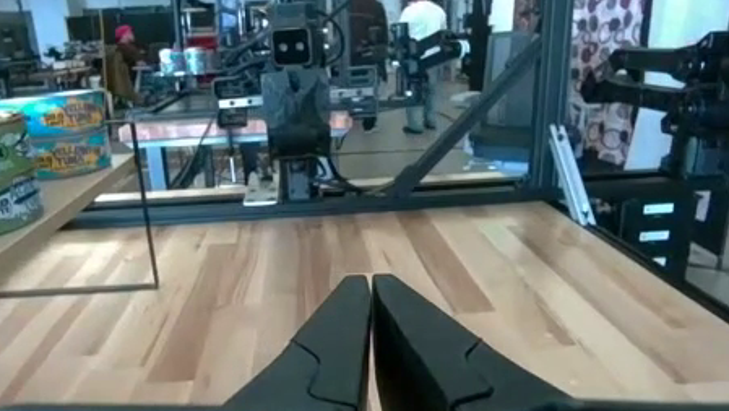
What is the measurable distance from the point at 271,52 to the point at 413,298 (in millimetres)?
550

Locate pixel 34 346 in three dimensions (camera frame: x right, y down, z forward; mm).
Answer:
(-290, 125, 439)

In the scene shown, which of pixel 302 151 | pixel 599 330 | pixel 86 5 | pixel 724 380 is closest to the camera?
pixel 724 380

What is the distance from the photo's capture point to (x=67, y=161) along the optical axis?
41.7 cm

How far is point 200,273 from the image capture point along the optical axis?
1.915ft

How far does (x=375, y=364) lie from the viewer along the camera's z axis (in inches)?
3.79

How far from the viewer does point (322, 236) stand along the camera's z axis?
68.2cm

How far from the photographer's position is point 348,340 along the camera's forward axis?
7.4 cm

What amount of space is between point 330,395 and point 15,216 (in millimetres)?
317

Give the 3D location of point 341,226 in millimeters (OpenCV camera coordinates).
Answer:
(-32, 29, 721)

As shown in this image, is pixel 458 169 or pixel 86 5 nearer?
pixel 458 169

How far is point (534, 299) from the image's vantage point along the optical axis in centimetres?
51.4

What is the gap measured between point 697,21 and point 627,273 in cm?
296.7

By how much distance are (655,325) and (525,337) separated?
11.5 cm

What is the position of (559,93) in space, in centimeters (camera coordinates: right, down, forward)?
(27.4, -15.9, 76.7)

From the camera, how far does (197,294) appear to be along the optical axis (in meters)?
0.531

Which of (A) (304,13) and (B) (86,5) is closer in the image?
(A) (304,13)

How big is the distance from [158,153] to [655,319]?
163.6 centimetres

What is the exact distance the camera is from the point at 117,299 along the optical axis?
1.723 ft

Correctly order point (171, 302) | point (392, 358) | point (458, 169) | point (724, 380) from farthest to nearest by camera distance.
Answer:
point (458, 169), point (171, 302), point (724, 380), point (392, 358)

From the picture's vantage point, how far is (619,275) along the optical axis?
561 mm

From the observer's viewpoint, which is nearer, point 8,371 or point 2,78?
point 8,371

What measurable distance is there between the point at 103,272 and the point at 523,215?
552 mm
